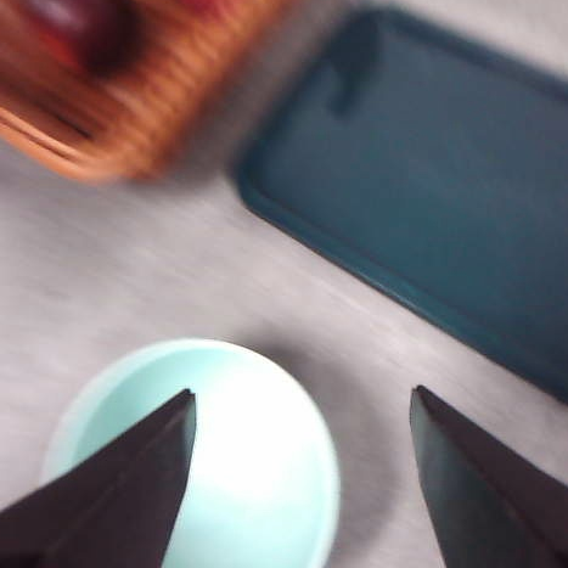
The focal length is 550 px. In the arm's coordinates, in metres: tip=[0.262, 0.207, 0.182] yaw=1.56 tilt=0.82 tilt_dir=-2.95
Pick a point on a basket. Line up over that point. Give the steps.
Basket: pixel (85, 94)
Spot straight below the gripper: (369, 471)
Gap right in the image ≈ -0.174 m
Gap up in the image ≈ 0.232 m
Image right, in the arm's axes = (cos(yaw), sin(yaw)) = (cos(1.56), sin(1.56)) = (0.011, 1.000)
Image up, in the arm's axes = (-sin(yaw), cos(yaw)) = (-1.000, 0.011)
Move = gap right × image right + gap up × image up = -0.174 × (0.011, 1.000) + 0.232 × (-1.000, 0.011) = (-0.234, -0.171) m
Target = tip + move = (0.262, 0.207) + (-0.234, -0.171) = (0.028, 0.036) m
Length of the move = √((-0.234)² + (-0.171)²) = 0.290 m
Already lined up (within 0.02 m)? 0.290 ≥ 0.02, so no
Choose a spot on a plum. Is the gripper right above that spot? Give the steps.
Plum: pixel (83, 18)
Spot straight below the gripper: (369, 471)
Gap right in the image ≈ -0.148 m
Gap up in the image ≈ 0.240 m
Image right, in the arm's axes = (cos(yaw), sin(yaw)) = (cos(1.56), sin(1.56)) = (0.011, 1.000)
Image up, in the arm's axes = (-sin(yaw), cos(yaw)) = (-1.000, 0.011)
Move = gap right × image right + gap up × image up = -0.148 × (0.011, 1.000) + 0.240 × (-1.000, 0.011) = (-0.242, -0.145) m
Target = tip + move = (0.262, 0.207) + (-0.242, -0.145) = (0.020, 0.062) m
Length of the move = √((-0.242)² + (-0.145)²) = 0.282 m
Lined up (within 0.02 m)? 0.282 ≥ 0.02, so no
